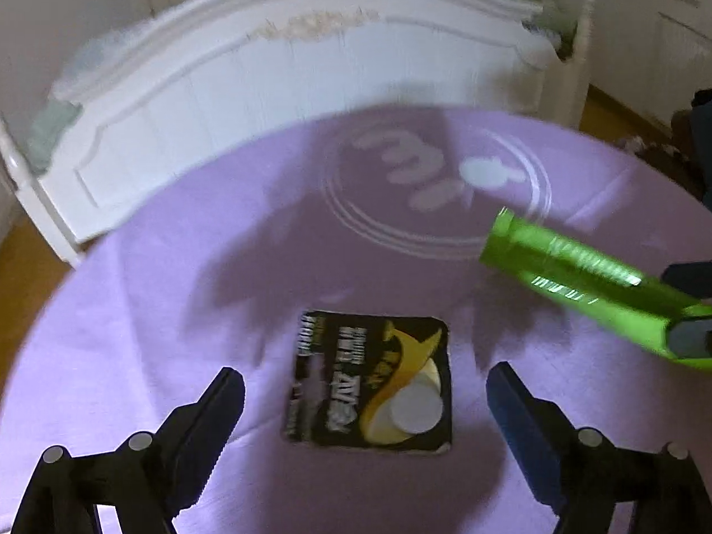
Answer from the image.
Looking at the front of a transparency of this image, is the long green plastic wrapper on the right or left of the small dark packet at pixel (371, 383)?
right
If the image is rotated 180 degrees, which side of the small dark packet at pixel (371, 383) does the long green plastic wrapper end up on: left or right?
left
